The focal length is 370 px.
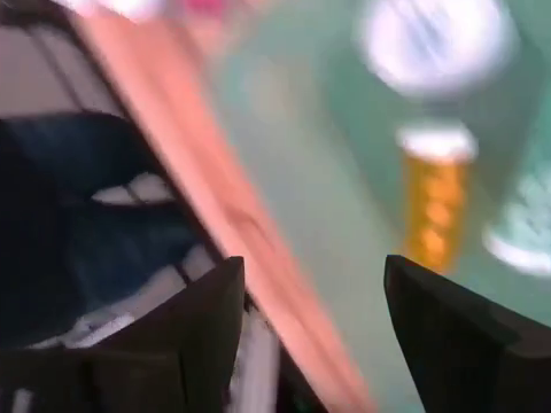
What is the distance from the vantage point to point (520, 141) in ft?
0.477

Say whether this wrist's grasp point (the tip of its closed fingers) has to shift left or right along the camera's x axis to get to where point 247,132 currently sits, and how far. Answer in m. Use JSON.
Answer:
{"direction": "left", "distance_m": 0.030}

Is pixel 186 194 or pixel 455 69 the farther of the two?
pixel 186 194

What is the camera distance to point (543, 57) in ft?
0.430

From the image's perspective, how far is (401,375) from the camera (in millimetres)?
223

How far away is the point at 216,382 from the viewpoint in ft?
0.255

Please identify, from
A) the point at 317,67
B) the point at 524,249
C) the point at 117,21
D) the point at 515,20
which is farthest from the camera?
the point at 117,21

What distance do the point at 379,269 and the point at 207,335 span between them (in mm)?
153

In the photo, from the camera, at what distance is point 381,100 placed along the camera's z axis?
0.564 feet

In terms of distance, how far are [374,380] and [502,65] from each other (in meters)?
0.194

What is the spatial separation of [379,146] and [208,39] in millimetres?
121

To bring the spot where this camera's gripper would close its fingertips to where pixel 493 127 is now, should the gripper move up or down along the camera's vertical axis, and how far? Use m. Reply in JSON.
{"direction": "up", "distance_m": 0.051}

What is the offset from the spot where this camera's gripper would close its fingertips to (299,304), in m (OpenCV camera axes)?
(0.003, 0.050, 0.149)

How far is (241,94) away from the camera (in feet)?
0.724

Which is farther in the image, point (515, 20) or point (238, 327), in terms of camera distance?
point (515, 20)

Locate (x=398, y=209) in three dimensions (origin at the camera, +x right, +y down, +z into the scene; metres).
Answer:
(0.062, 0.001, 0.186)

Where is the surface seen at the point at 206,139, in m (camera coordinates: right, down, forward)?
(-0.047, -0.046, 0.254)

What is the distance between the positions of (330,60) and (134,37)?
157mm

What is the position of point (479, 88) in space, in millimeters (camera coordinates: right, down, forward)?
(82, -47, 147)

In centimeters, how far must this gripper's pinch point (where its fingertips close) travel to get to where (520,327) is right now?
5.5

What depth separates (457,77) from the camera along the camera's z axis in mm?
150

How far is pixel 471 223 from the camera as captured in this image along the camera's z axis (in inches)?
6.60

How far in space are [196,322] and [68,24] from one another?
0.331 meters

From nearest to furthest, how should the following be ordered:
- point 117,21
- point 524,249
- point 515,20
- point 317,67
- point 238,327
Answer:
point 238,327 < point 515,20 < point 524,249 < point 317,67 < point 117,21

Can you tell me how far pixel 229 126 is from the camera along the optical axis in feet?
0.770

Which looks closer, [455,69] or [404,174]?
[455,69]

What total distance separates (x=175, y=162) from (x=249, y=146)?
0.263 ft
